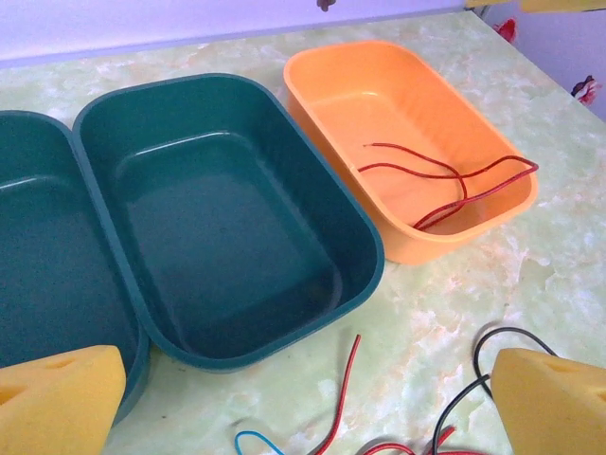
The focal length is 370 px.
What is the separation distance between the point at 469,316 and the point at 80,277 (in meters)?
0.311

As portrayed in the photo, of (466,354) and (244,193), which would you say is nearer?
(466,354)

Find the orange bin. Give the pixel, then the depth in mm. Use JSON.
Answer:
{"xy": [445, 242], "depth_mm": 270}

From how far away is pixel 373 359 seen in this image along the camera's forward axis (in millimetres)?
281

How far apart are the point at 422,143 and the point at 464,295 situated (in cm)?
17.9

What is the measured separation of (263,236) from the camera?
319 millimetres

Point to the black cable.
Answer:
[507, 329]

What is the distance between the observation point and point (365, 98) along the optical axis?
0.444 meters

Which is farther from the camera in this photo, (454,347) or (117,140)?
(117,140)

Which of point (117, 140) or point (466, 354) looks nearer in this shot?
point (466, 354)

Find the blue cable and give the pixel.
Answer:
[248,432]

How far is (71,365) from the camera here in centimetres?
7.8

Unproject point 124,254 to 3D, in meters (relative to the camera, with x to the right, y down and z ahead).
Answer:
(-0.107, 0.016, 0.222)

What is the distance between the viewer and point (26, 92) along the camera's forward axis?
1.233 ft

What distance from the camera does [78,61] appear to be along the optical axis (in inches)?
16.25

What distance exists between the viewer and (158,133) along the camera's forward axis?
0.339 metres

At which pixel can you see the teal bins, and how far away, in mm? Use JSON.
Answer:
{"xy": [228, 246], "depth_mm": 309}

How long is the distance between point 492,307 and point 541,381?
27.4 cm

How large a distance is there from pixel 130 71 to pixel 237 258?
0.270 m

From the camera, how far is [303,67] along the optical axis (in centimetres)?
37.4

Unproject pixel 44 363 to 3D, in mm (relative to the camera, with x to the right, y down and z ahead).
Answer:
(-56, 29, 79)
